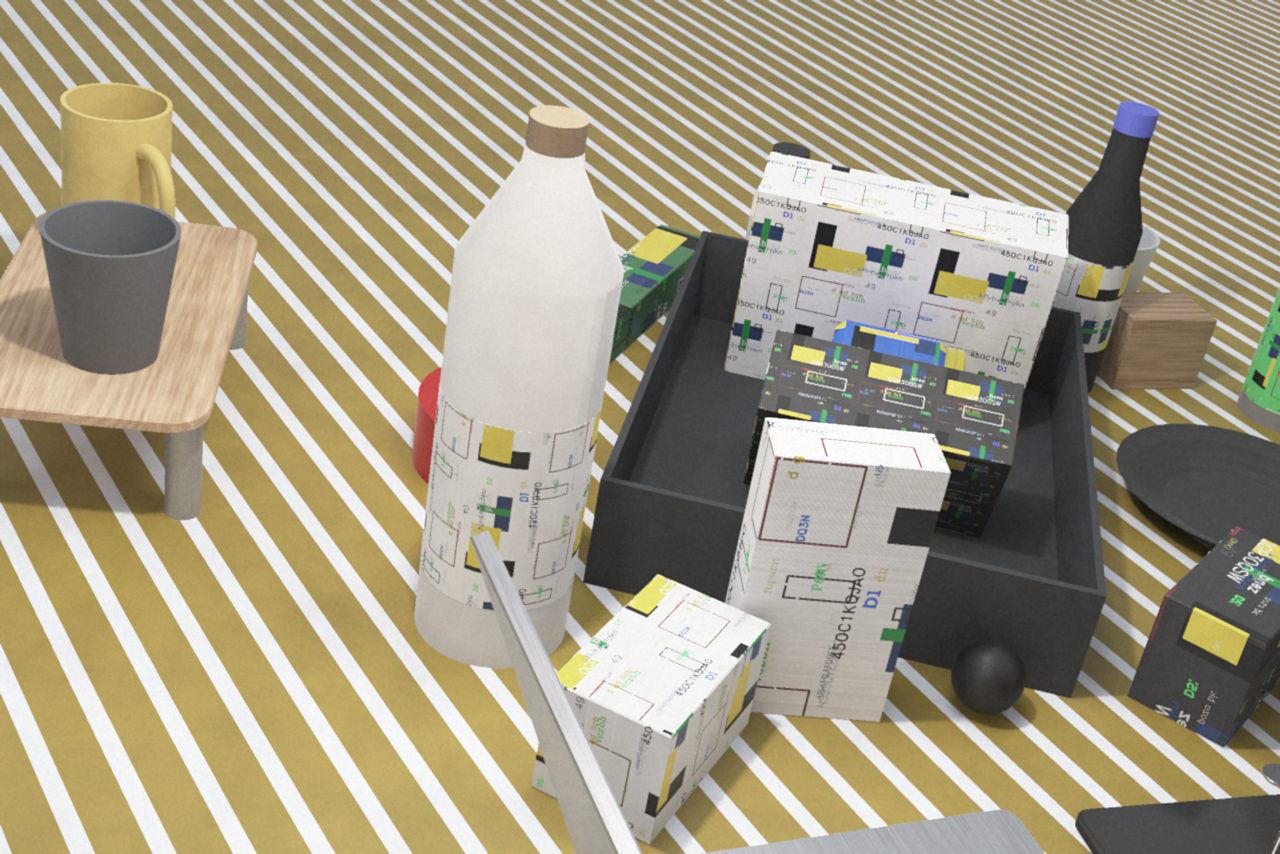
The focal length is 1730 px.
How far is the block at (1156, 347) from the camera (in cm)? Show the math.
True size ≈ 8.4 cm
Opposite edges: (1143, 388), (1174, 293)
Size in the image = √((1174 − 1143)² + (388 − 293)²) = 100 px
Depth = focal length × true size / size in the image = 1730 × 8.4 / 100 = 145.3 cm
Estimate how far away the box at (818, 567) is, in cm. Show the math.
True size ≈ 9.9 cm
Opposite edges: (737, 550), (916, 589)
Size in the image = √((916 − 737)² + (589 − 550)²) = 183 px
Depth = focal length × true size / size in the image = 1730 × 9.9 / 183 = 93.6 cm
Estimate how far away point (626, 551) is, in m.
1.04
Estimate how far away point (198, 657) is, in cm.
94.2
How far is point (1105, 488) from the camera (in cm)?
126.2
